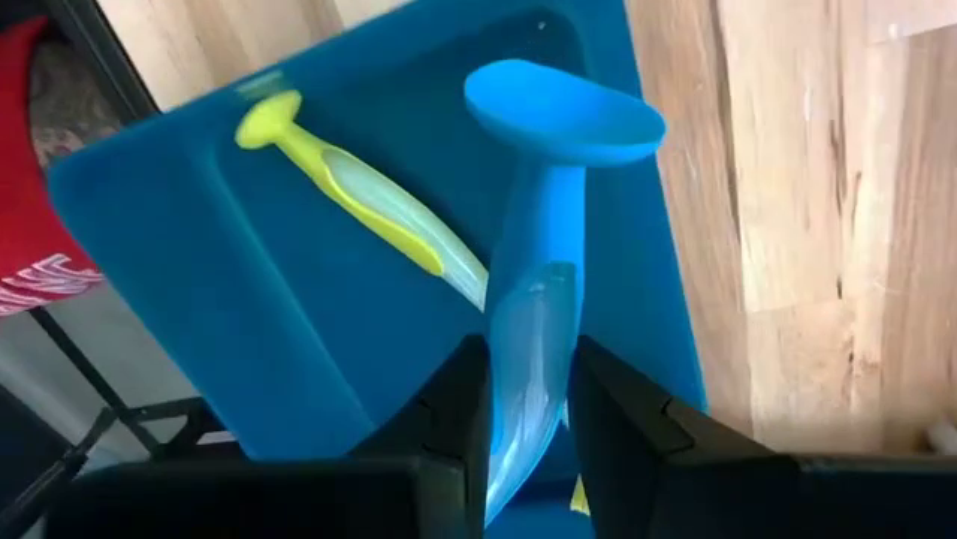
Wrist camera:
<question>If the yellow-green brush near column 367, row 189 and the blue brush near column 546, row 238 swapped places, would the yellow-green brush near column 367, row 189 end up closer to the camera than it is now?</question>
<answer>Yes.</answer>
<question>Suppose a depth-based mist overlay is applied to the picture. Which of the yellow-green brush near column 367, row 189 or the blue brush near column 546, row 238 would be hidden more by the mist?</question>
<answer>The yellow-green brush.</answer>
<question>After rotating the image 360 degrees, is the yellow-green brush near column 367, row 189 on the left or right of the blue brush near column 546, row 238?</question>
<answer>Left.</answer>
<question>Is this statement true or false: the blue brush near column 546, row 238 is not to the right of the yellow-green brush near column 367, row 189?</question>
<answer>False.</answer>
